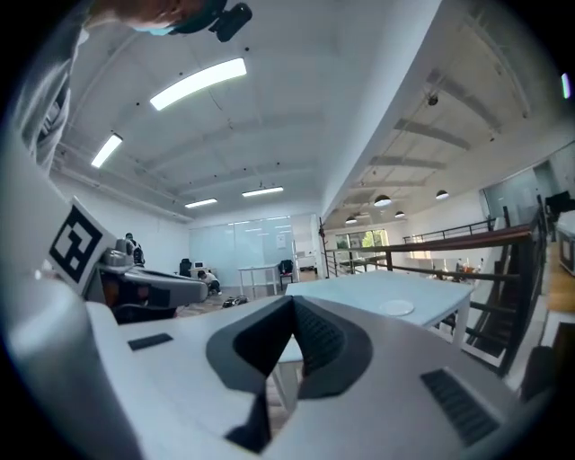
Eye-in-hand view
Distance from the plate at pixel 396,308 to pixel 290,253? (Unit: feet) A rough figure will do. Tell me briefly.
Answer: Best guess: 14 feet.
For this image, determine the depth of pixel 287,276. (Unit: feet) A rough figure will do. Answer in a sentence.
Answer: That's 12 feet.
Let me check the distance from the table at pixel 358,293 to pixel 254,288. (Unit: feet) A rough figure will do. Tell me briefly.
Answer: roughly 13 feet
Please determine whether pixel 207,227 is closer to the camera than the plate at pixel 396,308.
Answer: No
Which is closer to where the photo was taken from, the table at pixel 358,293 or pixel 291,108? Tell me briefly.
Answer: The table at pixel 358,293, by the look of it.
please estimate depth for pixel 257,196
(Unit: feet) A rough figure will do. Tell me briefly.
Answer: 17 feet.
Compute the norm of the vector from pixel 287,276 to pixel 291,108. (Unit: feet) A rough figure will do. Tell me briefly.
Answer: Just about 14 feet.
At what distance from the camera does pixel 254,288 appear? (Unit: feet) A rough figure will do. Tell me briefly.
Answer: Looks like 14 feet.
